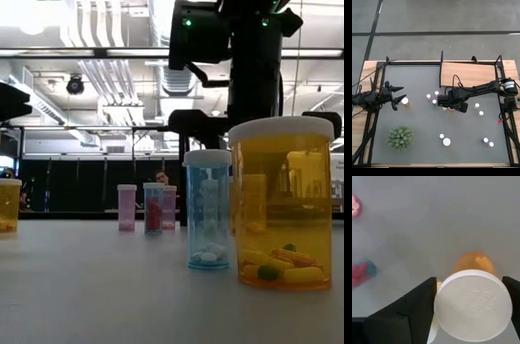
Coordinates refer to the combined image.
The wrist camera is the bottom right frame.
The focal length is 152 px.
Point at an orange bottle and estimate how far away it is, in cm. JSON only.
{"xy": [473, 302], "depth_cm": 8.3}
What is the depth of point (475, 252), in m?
0.14
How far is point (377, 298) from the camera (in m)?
0.17
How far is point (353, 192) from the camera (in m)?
0.14
